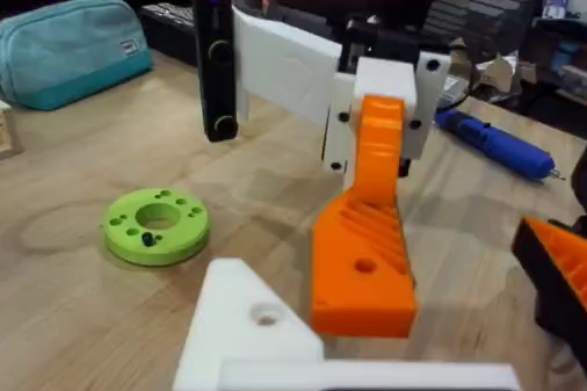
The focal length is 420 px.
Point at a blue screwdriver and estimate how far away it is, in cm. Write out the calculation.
Pixel: (527, 160)
Edges: (494, 159), (507, 133)
Size in pixels = √((507 - 494)² + (159 - 133)²) = 29 px
True size ≈ 4.4 cm
Depth = focal length · true size / size in pixels = 420 · 4.4 / 29 = 63.7 cm
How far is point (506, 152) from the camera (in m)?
0.64
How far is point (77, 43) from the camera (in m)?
0.53
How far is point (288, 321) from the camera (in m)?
0.14
